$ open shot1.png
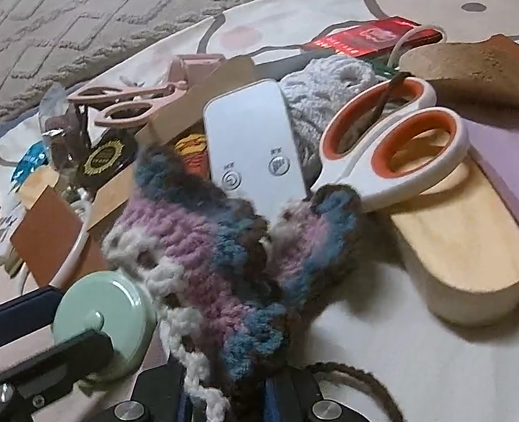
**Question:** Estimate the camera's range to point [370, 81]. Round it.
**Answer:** Approx. 7 inches

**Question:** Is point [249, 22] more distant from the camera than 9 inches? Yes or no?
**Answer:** Yes

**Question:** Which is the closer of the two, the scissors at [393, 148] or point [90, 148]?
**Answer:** The scissors at [393, 148]

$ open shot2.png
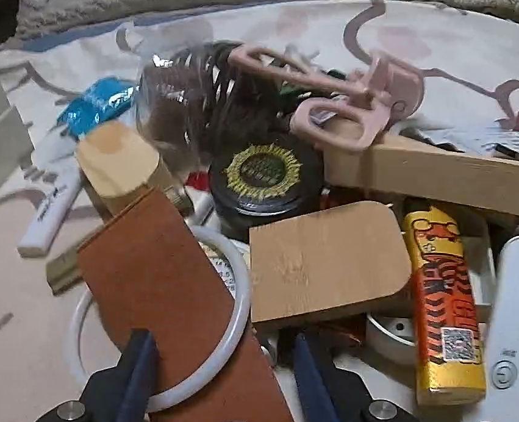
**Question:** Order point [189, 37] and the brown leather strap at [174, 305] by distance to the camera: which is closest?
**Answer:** The brown leather strap at [174, 305]

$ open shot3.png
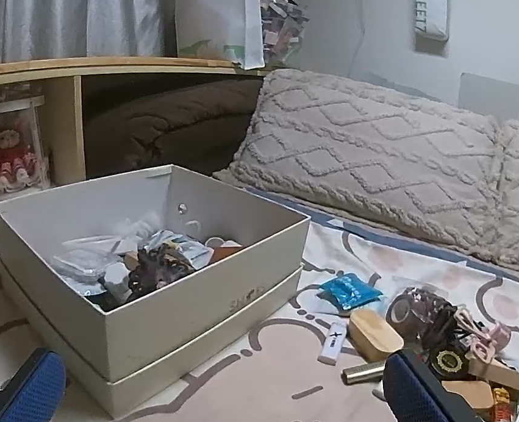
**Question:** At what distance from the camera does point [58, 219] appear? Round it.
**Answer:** Approx. 18 inches

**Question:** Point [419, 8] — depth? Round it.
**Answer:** Approx. 42 inches

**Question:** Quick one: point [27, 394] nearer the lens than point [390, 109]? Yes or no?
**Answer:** Yes

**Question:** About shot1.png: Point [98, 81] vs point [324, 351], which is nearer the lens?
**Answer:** Point [324, 351]

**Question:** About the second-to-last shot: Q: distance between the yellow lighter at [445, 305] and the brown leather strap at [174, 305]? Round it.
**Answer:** Approx. 3 inches

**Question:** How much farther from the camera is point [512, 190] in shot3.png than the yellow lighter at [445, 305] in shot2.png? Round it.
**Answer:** 25 inches

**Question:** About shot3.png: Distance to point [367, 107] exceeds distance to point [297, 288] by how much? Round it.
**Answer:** Approx. 14 inches

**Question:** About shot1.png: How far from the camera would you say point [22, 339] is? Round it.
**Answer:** Approx. 7 inches

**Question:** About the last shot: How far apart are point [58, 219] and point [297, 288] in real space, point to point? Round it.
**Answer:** Approx. 14 inches

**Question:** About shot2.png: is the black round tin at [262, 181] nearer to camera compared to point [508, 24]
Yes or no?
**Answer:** Yes

